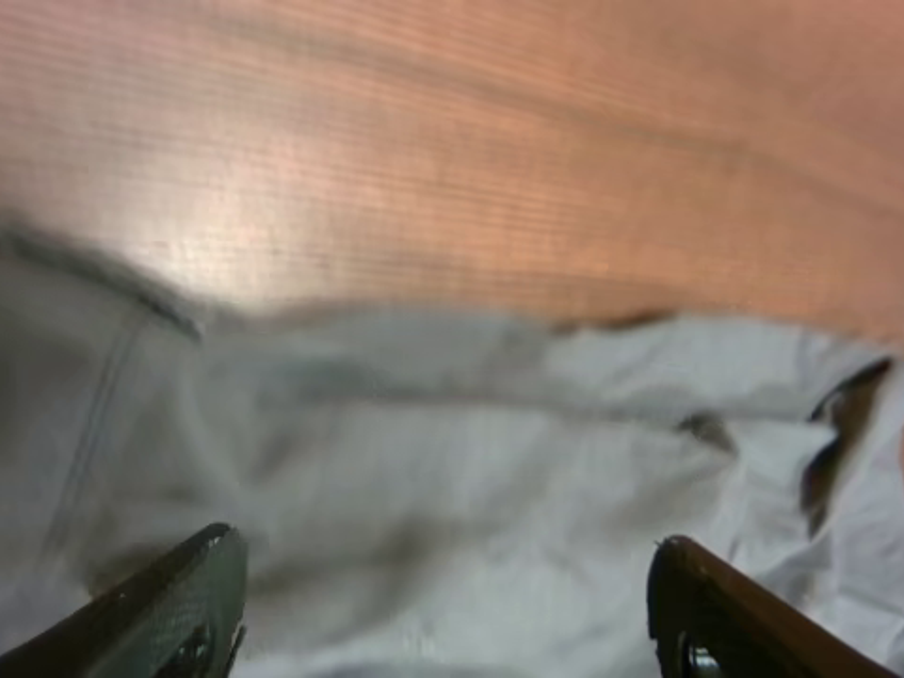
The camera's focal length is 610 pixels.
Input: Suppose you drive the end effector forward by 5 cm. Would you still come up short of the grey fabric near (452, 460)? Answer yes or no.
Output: Yes.
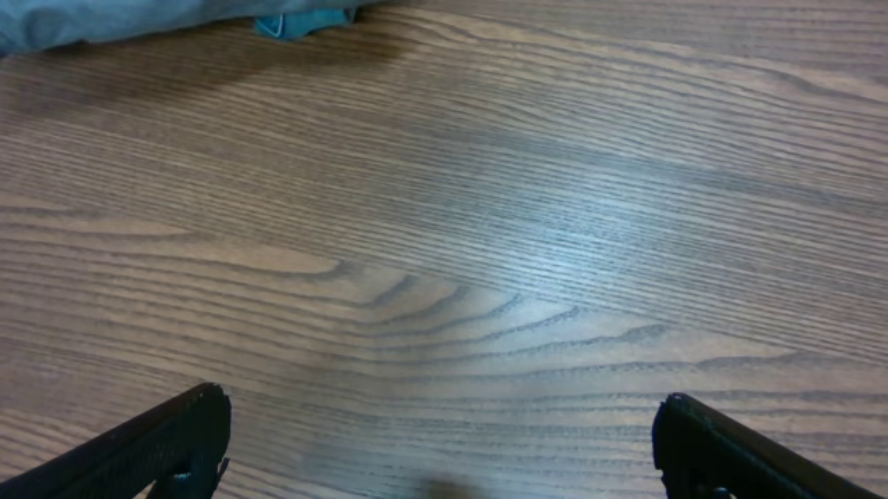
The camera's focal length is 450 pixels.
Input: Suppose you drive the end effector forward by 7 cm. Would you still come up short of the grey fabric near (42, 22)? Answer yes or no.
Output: Yes.
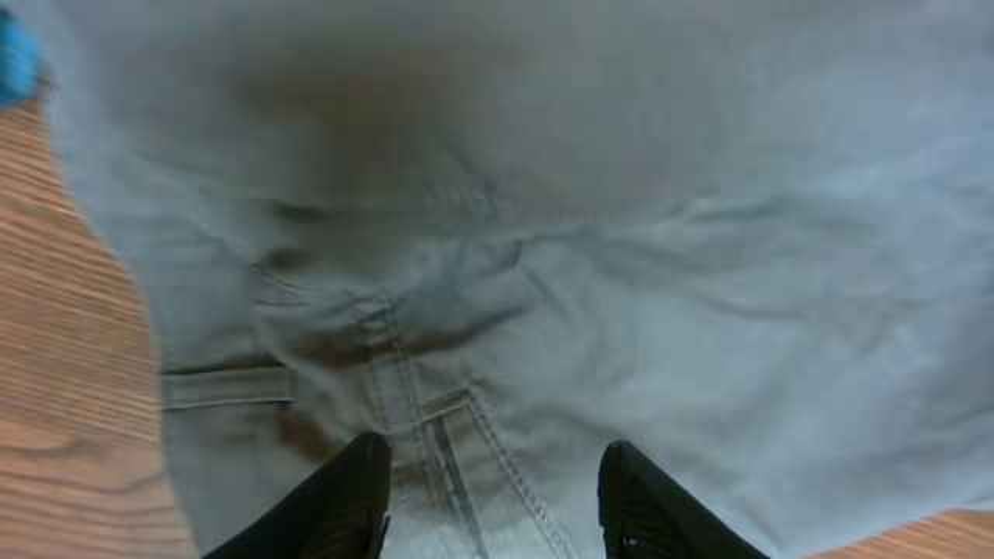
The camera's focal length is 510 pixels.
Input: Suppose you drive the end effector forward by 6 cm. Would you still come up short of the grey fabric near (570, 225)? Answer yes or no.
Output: Yes.
